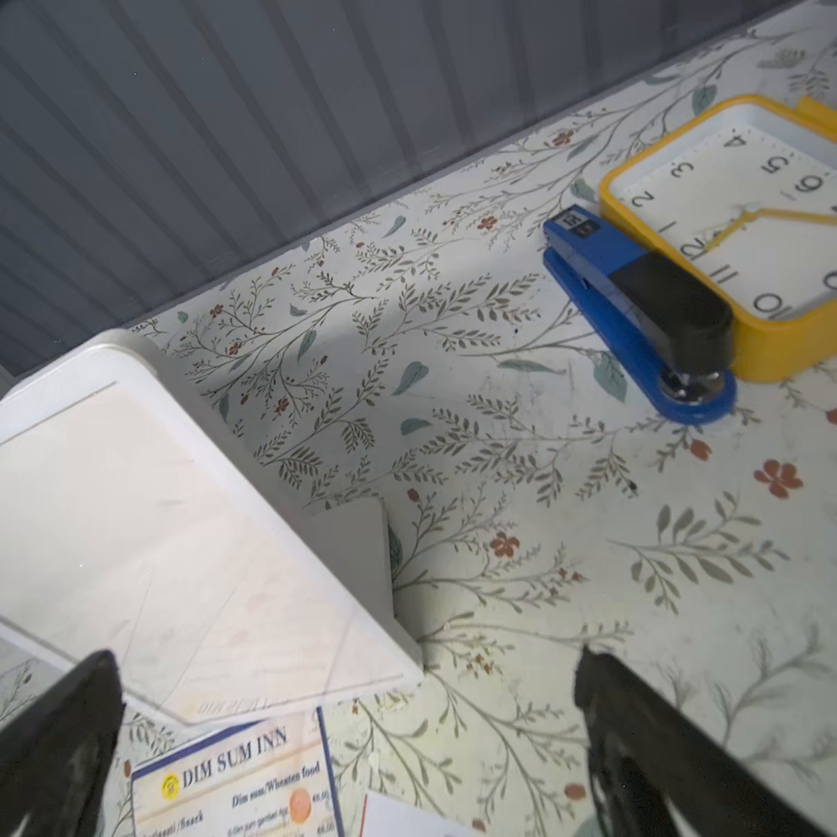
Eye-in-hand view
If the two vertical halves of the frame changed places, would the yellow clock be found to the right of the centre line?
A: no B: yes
A
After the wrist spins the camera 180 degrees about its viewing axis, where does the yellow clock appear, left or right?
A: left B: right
A
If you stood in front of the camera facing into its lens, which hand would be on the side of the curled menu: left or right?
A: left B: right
B
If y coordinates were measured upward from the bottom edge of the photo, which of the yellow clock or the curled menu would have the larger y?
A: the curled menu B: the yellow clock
B
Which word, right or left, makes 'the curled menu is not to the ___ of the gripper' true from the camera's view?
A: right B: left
A
